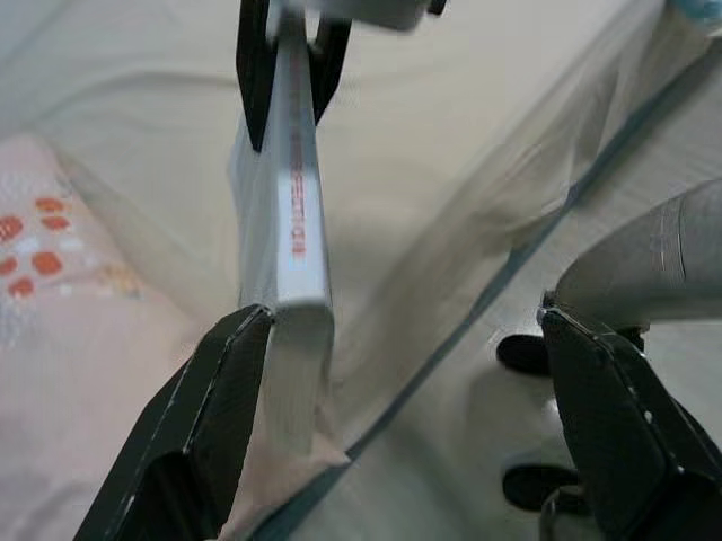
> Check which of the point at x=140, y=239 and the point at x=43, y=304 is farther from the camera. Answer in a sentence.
Looking at the point at x=140, y=239 and the point at x=43, y=304, the one further back is the point at x=140, y=239.
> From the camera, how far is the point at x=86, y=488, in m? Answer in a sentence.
The scene depth at the point at x=86, y=488 is 0.324 m.
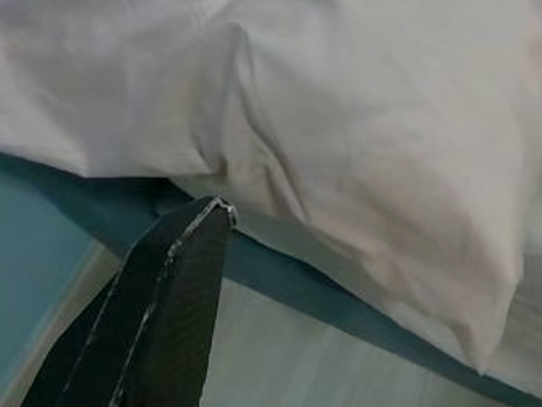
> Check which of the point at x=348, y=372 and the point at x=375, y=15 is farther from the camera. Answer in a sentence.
Looking at the point at x=348, y=372 and the point at x=375, y=15, the one further back is the point at x=348, y=372.
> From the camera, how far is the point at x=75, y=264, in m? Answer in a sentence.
The scene depth at the point at x=75, y=264 is 0.826 m.
